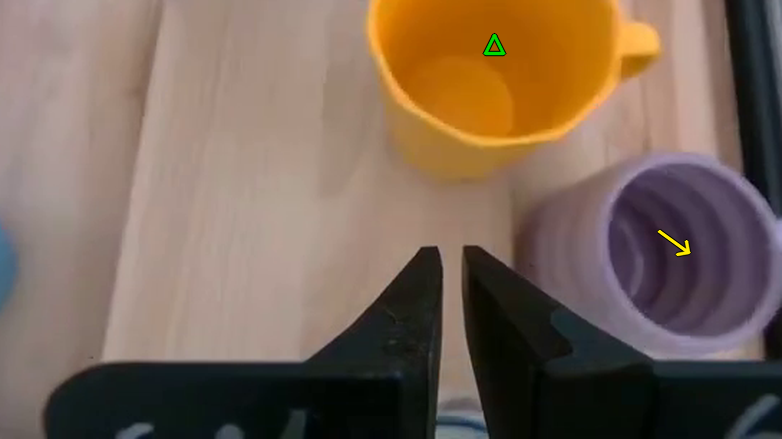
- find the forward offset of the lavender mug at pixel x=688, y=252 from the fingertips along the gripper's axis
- 4.3 inches
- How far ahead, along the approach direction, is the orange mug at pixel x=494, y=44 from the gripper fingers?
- 5.5 inches
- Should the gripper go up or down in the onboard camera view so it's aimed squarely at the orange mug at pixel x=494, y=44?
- up
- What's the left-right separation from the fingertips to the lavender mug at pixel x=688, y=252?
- right 5.0 inches
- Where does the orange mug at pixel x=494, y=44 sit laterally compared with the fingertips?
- right 1.1 inches
